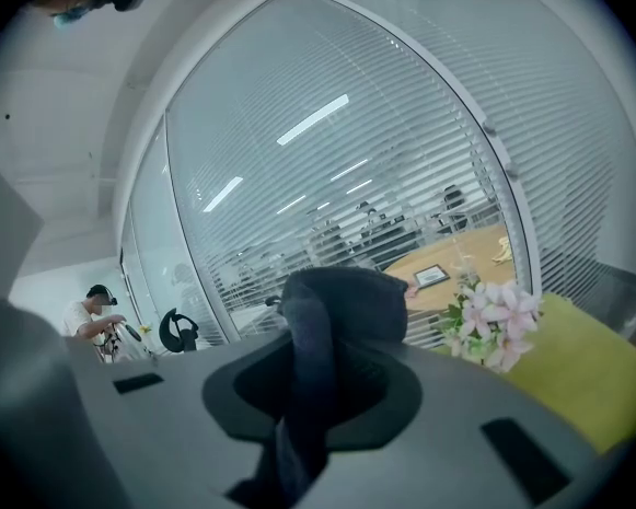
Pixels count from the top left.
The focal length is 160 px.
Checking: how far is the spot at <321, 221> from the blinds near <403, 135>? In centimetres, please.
28.4 centimeters.
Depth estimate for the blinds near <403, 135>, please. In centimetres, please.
29.5 centimeters.
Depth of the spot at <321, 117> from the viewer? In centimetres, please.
35.0 centimeters.
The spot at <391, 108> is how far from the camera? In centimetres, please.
28.7 centimeters.
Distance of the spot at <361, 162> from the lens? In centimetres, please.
34.5 centimeters.
